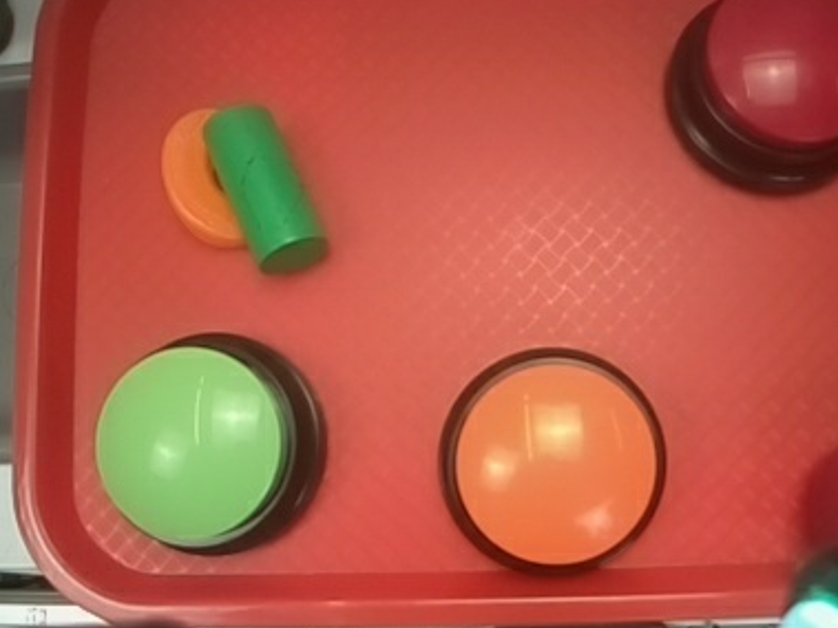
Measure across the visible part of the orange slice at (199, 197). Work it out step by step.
Actual size ~ 5.2 cm
Edges: (182, 119), (210, 244)
Size in pixels = sqrt((210 - 182)**2 + (244 - 119)**2) = 128 px
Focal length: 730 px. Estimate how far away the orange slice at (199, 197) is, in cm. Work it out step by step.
Depth = focal length * actual size / size in pixels = 730 * 5.2 / 128 = 29.7 cm
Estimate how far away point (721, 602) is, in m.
0.269
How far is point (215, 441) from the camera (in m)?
0.250
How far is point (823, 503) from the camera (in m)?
0.275
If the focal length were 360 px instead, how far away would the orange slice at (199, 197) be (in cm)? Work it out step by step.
Depth = focal length * actual size / size in pixels = 360 * 5.2 / 128 = 14.6 cm
